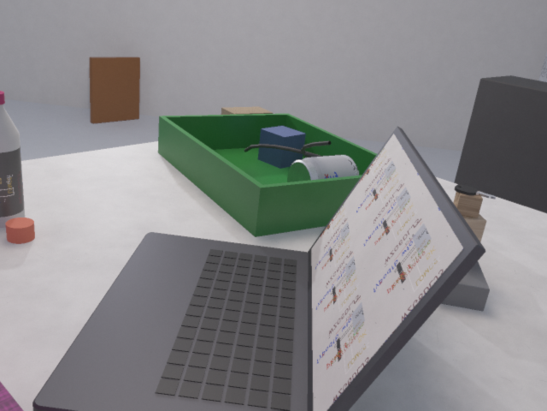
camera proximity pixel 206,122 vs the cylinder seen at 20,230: the cylinder seen at 20,230
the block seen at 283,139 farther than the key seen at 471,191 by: 36.9 centimetres
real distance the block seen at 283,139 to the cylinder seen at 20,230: 52.2 centimetres
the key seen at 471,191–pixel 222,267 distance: 32.0 centimetres
